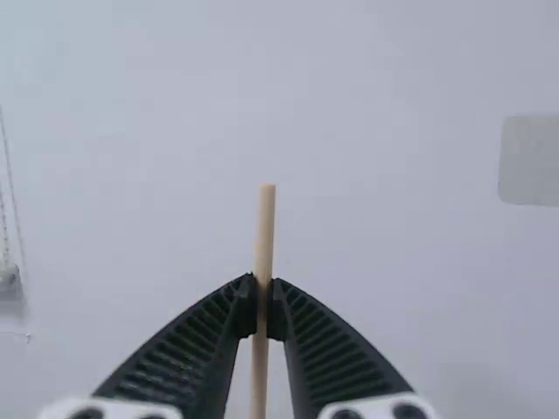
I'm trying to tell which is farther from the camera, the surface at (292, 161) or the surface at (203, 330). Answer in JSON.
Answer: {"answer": "surface at (292, 161)"}
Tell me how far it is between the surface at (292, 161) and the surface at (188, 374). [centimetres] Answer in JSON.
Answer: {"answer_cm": 28.5}
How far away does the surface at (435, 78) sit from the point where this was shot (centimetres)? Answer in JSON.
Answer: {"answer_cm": 31.1}
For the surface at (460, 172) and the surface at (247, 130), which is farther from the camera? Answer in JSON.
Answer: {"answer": "surface at (247, 130)"}
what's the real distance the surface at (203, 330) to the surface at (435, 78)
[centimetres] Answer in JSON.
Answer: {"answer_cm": 28.6}
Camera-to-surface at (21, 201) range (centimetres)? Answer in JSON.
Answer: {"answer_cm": 47.1}
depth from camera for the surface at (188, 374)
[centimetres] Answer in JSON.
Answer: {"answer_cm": 8.5}
